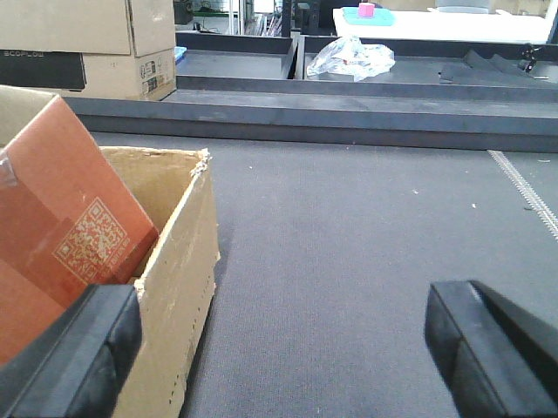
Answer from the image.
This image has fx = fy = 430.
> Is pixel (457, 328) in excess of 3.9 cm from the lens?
yes
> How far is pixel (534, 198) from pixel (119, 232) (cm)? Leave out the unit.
73.4
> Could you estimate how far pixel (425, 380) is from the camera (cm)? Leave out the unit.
46.2
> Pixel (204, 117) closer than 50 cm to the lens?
no
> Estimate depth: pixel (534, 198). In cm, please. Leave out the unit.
78.8
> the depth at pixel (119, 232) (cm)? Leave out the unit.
36.3
